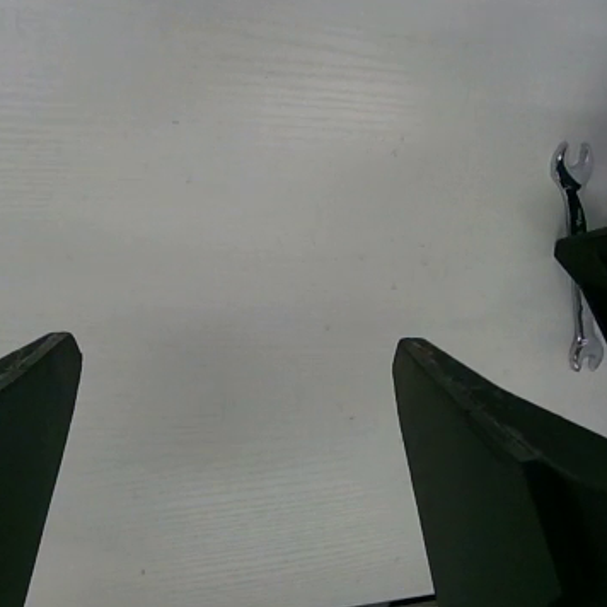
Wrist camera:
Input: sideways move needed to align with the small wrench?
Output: Right: 16.9 cm.
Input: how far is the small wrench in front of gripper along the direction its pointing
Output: 18.1 cm.
